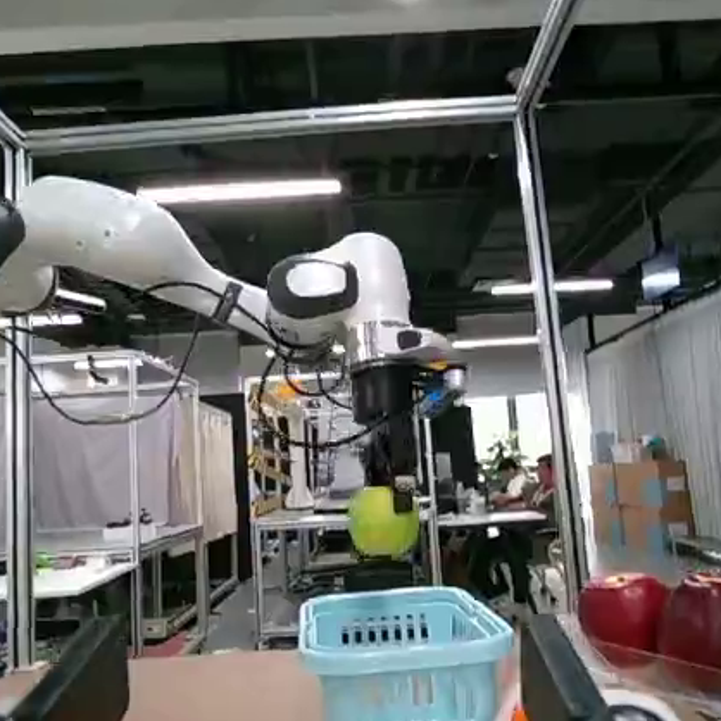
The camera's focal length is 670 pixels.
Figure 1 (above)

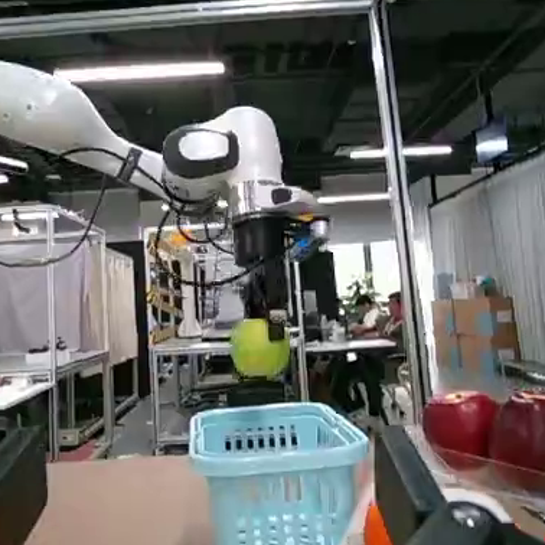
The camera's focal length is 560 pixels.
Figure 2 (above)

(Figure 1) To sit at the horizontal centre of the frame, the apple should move left.
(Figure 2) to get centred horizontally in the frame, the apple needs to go left.
